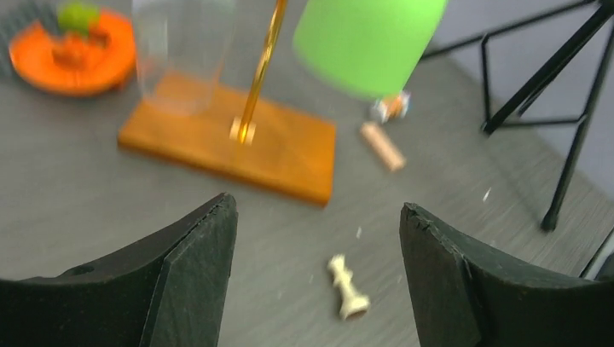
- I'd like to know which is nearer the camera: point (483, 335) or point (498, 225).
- point (483, 335)
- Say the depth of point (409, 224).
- approximately 0.130 m
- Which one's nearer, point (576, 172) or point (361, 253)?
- point (361, 253)
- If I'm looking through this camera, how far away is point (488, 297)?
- approximately 0.069 m
